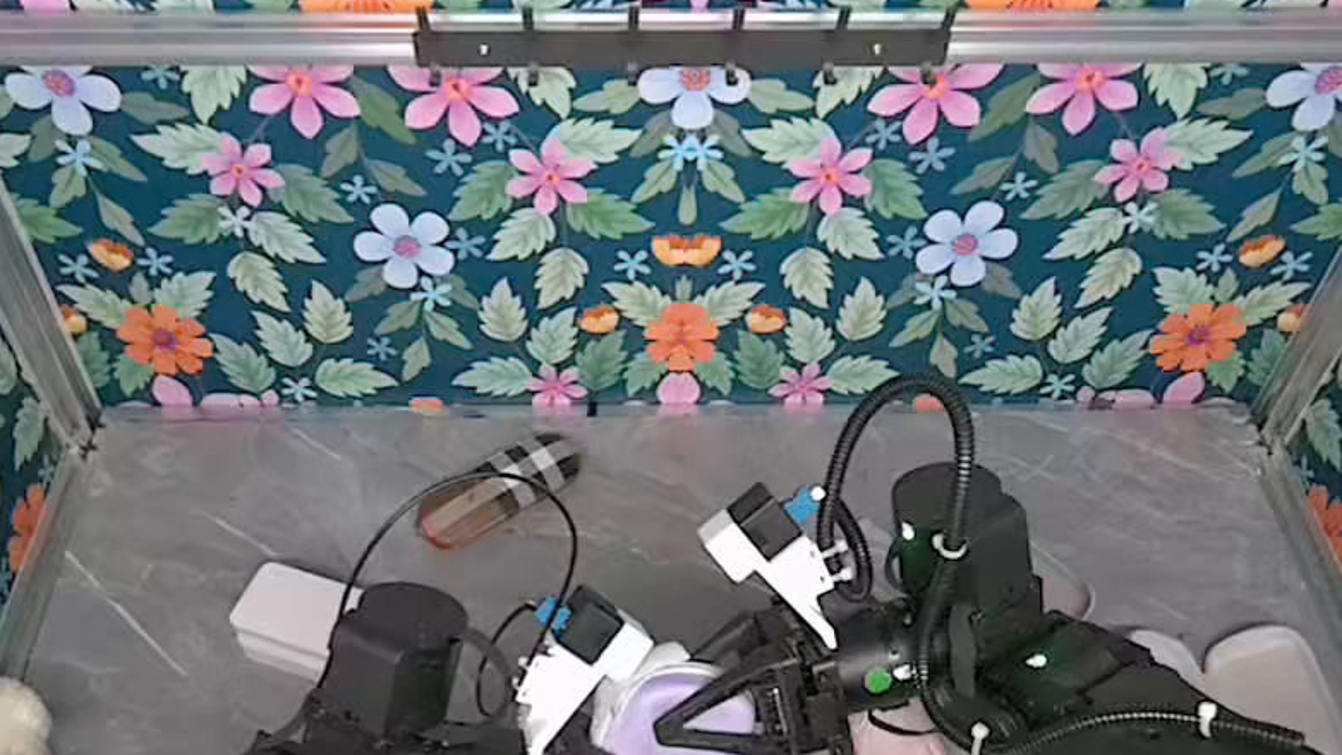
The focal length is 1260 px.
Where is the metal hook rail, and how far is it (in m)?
(525, 48), 0.936 m
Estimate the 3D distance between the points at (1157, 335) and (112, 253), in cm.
97.1
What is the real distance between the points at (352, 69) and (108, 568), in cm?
48.1
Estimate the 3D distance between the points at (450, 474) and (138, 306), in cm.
33.1
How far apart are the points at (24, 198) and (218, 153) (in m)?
0.182
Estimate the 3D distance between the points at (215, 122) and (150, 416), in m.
0.344
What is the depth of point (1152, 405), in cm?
127.0
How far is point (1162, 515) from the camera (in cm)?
115.1
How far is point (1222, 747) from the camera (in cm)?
56.9
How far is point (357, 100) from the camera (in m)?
1.013
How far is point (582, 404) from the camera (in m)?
1.250
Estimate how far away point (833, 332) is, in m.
1.198
